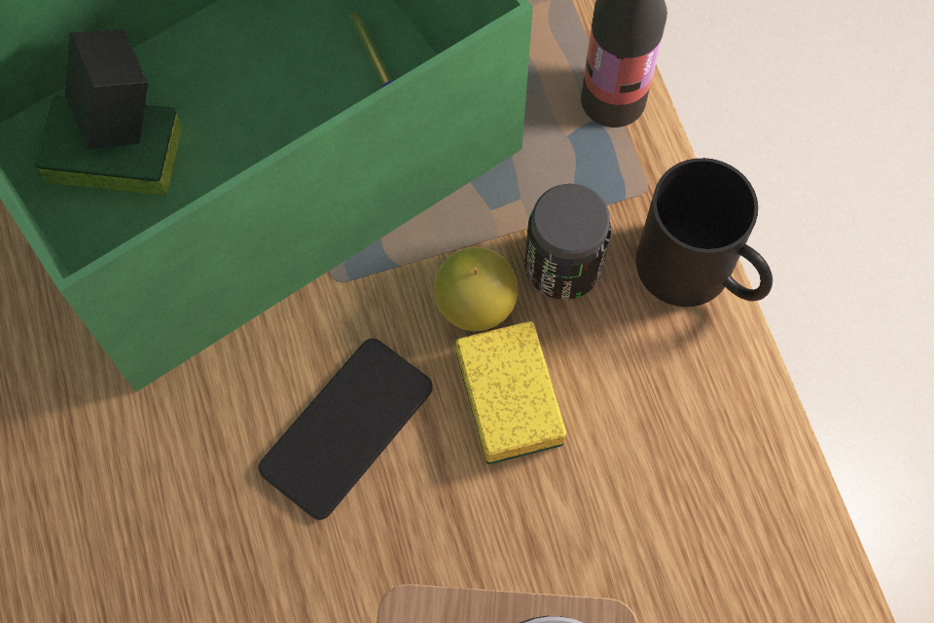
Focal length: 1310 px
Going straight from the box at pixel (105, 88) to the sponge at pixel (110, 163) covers 8.2 cm.
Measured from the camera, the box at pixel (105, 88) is 107.7 cm away.
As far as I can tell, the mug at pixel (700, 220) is 114.5 cm from the camera.
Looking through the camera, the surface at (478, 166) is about 115.4 cm away.
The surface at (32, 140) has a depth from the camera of 118.3 cm.
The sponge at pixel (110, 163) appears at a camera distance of 113.7 cm.
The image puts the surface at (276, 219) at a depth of 100.2 cm.
